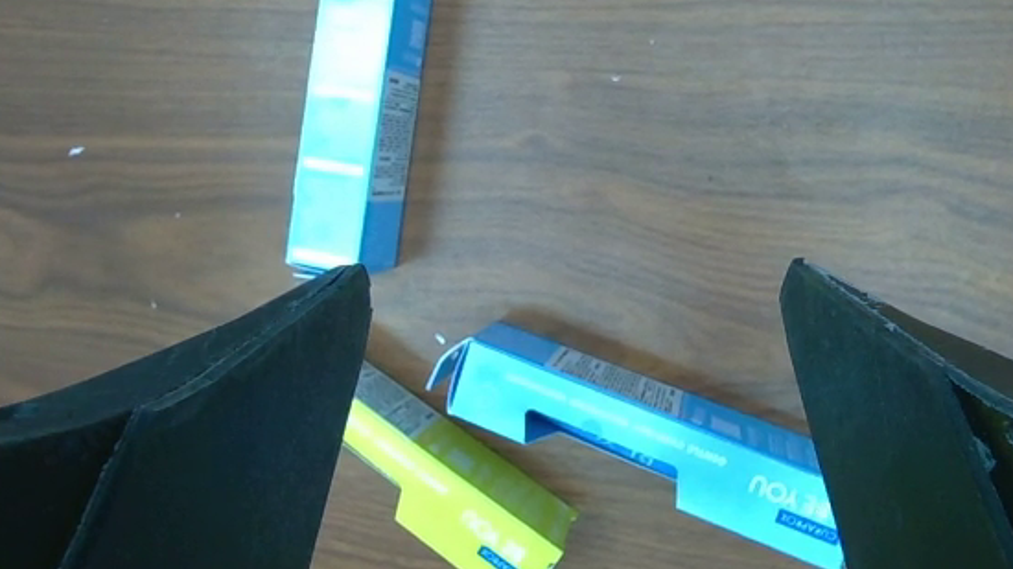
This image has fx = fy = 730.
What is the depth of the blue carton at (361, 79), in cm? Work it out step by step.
True size: about 4.4 cm
Edge pixels: (310, 73), (418, 87)
Size in pixels = sqrt((418 - 310)^2 + (87 - 73)^2) = 109 px
Distance = focal length * true size / size in pixels = 730 * 4.4 / 109 = 29.5 cm
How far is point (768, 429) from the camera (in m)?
0.29
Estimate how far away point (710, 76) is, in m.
0.30
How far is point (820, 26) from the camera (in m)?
0.29
